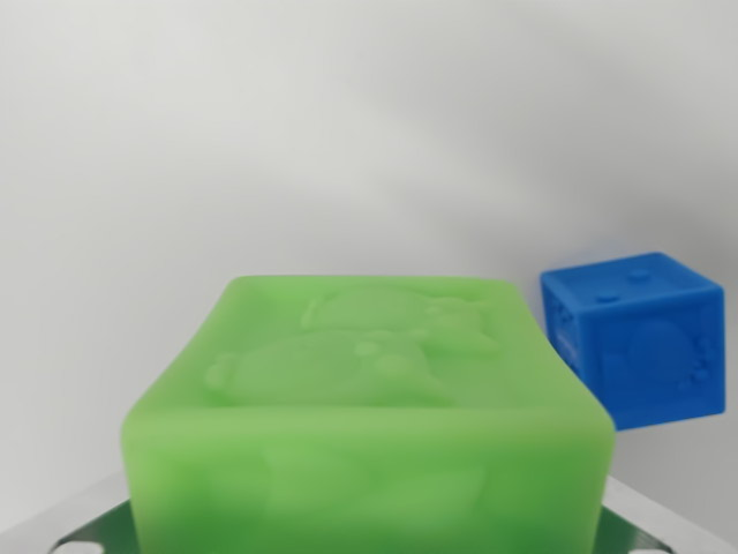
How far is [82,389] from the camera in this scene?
0.905 ft

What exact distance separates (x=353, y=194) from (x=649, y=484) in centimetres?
20.6

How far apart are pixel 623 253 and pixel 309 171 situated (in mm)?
144

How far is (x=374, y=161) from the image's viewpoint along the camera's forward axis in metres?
0.249

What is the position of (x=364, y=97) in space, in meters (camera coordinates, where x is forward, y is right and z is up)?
(0.242, -0.005, 0.075)

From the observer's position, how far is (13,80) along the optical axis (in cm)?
23.8

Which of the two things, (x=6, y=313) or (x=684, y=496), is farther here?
(x=684, y=496)

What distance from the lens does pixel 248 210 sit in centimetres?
25.4

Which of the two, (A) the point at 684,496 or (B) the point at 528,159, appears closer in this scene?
(B) the point at 528,159

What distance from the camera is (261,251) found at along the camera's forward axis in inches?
10.22

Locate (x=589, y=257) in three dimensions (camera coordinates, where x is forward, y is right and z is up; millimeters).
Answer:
(263, 95, 9)

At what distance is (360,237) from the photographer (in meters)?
0.258

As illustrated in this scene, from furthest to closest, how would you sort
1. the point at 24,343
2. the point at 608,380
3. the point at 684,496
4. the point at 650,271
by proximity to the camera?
the point at 684,496 → the point at 24,343 → the point at 650,271 → the point at 608,380

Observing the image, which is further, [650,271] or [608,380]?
[650,271]

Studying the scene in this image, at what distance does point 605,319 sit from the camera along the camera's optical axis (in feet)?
0.721

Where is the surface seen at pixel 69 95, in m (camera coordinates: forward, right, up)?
(0.240, -0.126, 0.075)

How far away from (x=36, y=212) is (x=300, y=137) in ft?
0.389

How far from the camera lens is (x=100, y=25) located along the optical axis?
233 mm

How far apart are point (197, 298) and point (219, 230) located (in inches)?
1.32

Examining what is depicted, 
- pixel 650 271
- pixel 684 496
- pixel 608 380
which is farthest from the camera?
pixel 684 496

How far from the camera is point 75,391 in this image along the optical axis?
27.6 cm

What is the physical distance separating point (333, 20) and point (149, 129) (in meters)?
0.088

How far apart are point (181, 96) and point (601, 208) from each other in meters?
0.184
